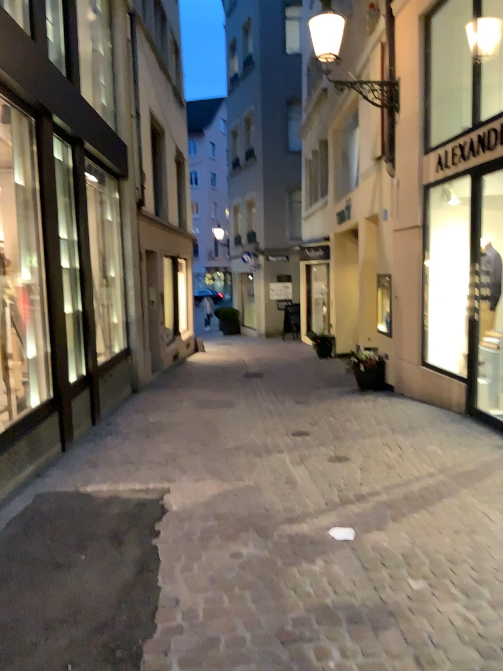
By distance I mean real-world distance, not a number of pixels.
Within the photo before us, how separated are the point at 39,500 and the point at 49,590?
4.22ft

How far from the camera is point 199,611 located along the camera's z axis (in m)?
2.41

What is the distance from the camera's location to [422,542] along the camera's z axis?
305 cm

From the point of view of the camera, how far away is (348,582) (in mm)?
2635

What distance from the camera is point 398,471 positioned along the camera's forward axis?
4211 millimetres

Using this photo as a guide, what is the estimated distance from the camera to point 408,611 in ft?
7.86

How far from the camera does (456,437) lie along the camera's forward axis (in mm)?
4945

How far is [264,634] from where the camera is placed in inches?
88.4

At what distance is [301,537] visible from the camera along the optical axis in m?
3.12

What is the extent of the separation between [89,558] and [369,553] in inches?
57.9

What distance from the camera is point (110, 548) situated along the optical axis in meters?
3.04

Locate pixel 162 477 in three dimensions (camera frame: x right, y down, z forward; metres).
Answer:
(-0.68, 1.15, 4.30)

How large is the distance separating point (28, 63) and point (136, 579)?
11.8ft

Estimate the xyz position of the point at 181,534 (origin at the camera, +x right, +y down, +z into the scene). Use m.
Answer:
(-0.40, 1.18, 3.19)

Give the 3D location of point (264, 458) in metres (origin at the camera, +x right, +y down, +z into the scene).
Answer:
(0.12, 1.11, 4.74)
